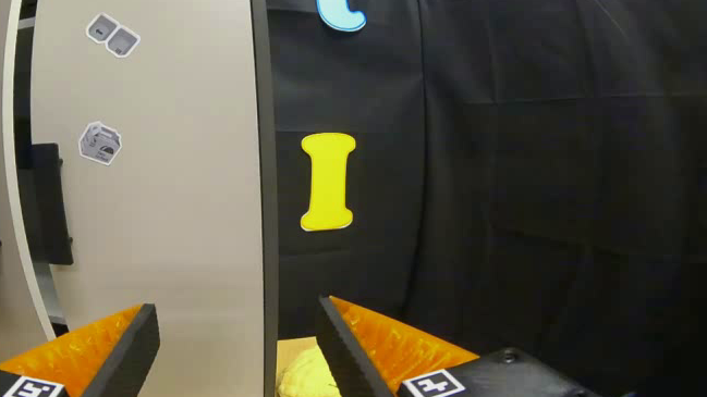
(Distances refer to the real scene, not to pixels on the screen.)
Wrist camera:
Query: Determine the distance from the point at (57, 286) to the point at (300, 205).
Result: 742 mm
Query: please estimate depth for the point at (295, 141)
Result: 946 mm
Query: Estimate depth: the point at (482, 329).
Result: 970 mm
